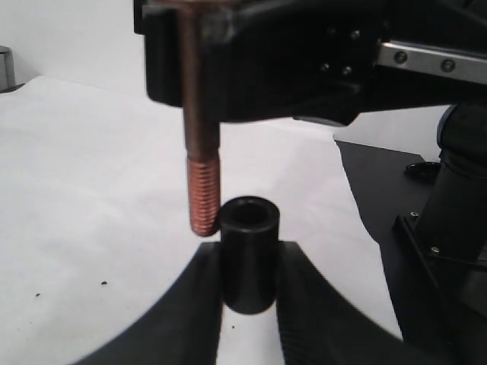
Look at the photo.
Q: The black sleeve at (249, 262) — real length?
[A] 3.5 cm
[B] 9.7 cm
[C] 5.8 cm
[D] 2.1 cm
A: A
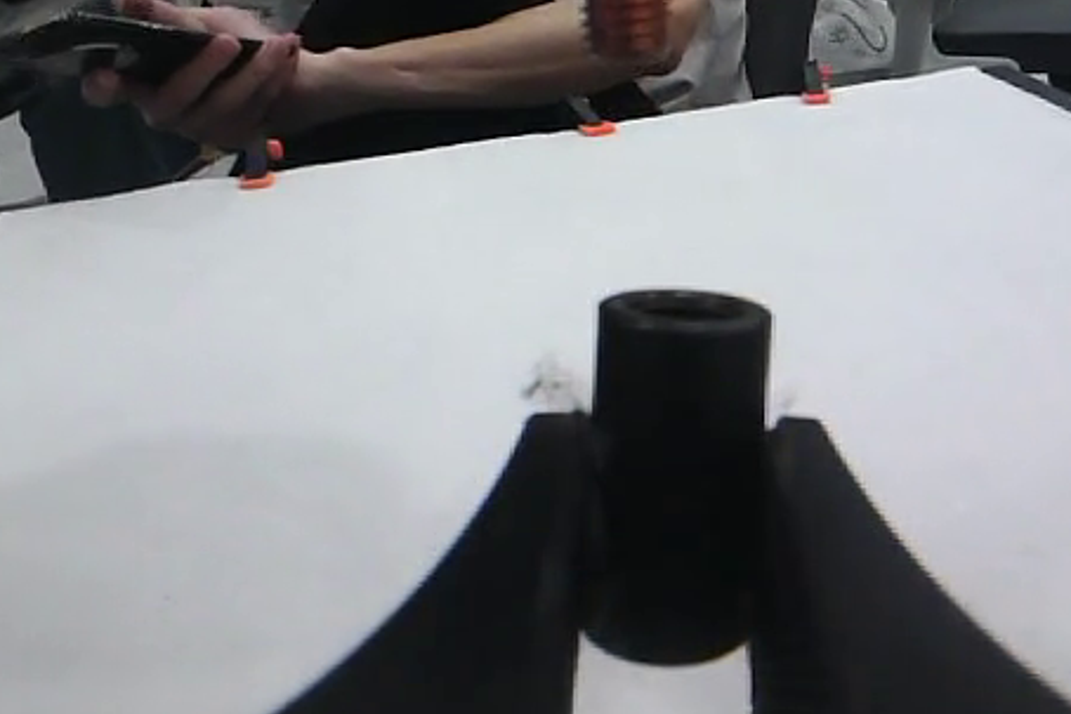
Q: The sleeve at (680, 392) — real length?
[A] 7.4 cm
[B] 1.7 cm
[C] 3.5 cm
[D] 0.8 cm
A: C
